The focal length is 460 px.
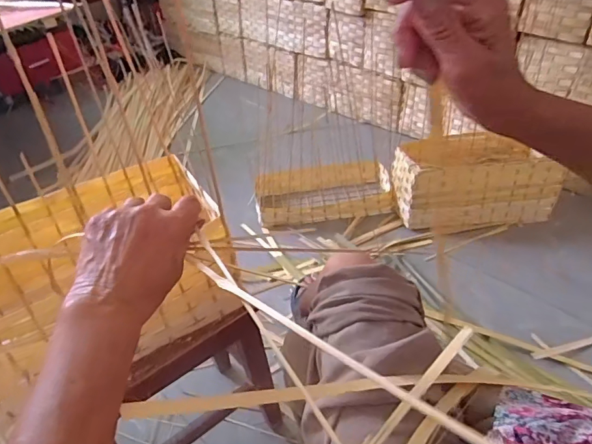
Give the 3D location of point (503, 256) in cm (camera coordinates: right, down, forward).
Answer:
(56.8, 9.7, 127.2)

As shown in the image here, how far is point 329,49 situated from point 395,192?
30.90 inches

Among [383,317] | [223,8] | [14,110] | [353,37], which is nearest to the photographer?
[383,317]

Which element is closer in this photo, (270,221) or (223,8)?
(270,221)

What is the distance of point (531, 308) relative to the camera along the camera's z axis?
1.143m

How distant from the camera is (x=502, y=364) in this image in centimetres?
100.1

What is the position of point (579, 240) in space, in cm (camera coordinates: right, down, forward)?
(77.8, 5.3, 128.4)

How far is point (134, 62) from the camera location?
8.332 feet

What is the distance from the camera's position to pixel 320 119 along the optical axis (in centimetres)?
191.5

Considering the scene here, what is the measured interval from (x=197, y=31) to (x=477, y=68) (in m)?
2.405

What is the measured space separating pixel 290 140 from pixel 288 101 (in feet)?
1.143

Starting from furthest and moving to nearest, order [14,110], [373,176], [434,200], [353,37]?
[14,110]
[353,37]
[373,176]
[434,200]

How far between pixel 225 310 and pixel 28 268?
0.302 metres

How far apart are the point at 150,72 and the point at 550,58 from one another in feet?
6.474

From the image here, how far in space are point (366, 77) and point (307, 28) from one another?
13.34 inches

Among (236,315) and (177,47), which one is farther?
(177,47)

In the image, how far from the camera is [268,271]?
1283 millimetres

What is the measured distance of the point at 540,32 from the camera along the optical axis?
131.2 centimetres

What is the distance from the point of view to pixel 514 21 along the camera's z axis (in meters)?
1.343

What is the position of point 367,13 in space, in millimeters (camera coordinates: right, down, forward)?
(253, -744, 1669)

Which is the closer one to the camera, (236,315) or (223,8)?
(236,315)

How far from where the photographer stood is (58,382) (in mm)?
261

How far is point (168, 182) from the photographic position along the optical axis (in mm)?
720
